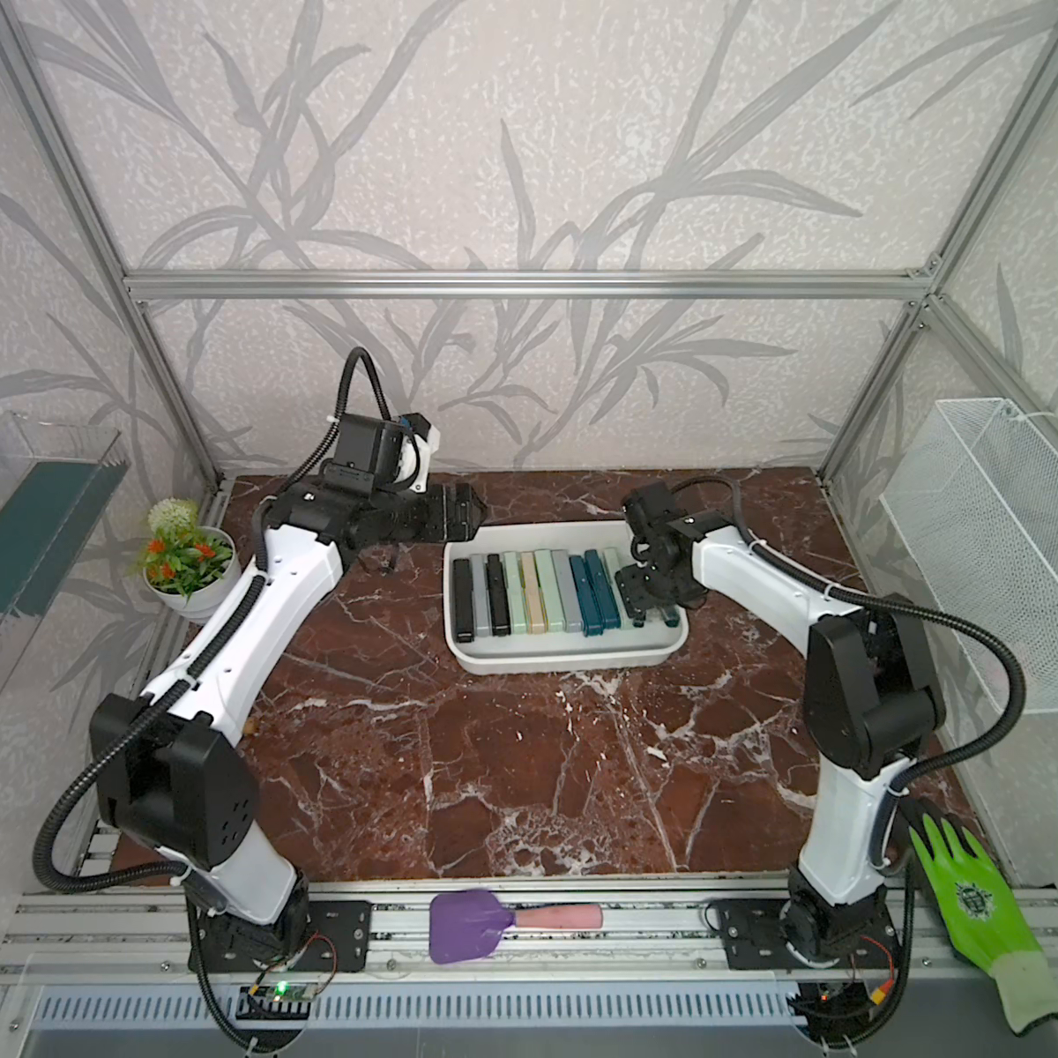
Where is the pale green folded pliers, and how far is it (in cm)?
(545, 562), 106.0 cm
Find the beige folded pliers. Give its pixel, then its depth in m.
(536, 619), 0.991 m
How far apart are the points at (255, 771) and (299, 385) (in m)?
0.625
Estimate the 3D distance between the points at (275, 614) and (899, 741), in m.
0.510
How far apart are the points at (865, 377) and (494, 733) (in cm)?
86.0
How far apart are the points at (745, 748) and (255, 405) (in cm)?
96.5
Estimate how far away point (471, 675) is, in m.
0.959
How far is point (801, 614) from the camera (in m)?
0.561
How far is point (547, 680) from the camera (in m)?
0.963
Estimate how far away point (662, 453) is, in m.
1.250
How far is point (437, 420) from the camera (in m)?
1.183
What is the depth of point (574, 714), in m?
0.930
